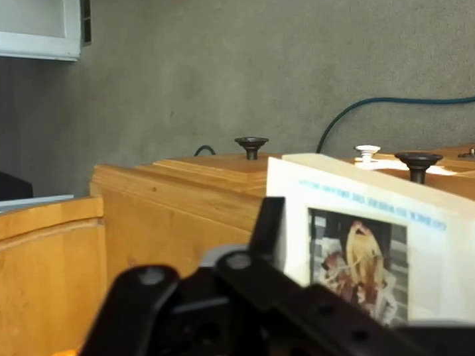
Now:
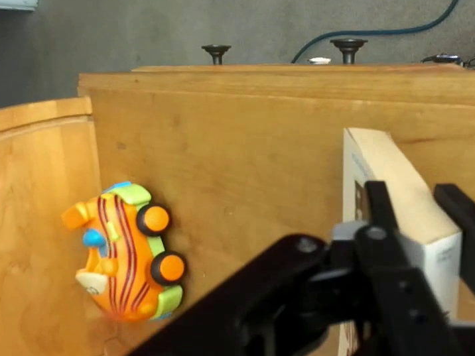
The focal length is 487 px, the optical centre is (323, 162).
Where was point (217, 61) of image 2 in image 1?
[252, 156]
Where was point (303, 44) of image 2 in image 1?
[341, 108]
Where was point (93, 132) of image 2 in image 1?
[103, 238]
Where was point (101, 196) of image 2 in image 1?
hidden
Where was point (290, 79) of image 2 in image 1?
hidden
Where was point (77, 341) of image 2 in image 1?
out of view
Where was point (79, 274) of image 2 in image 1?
out of view
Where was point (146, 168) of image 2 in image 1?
hidden
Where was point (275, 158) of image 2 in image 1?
hidden
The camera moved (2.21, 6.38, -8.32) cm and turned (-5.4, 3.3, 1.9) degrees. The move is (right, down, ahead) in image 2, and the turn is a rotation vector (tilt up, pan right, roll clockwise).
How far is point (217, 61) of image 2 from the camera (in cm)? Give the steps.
Same point in image 1: (252, 156)
Lens distortion: small
With the camera's turn undone = (252, 156) rotated by (5.4, -3.3, -1.9) degrees = (222, 112)
Shift in y = 112 - 61 = 51 px
Pixels from centre = 112 - 162 = -50 px
Depth = (focal length * move down - pixels from centre * move ahead) / shift = (487 * 6.38 - (-50) * (-8.32)) / 51 = (3107.06 - 416) / 51 = 2691.06 / 51 = 52.8 cm
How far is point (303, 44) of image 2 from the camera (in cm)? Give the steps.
Same point in image 1: (341, 108)
Lens distortion: small
With the camera's turn undone = (341, 108) rotated by (5.4, -3.3, -1.9) degrees = (310, 61)
Shift in y = 61 - 44 = 17 px
Pixels from centre = 61 - 162 = -101 px
Depth = (focal length * move down - pixels from centre * move ahead) / shift = (487 * 6.38 - (-101) * (-8.32)) / 17 = (3107.06 - 840.32) / 17 = 2266.74 / 17 = 133.3 cm
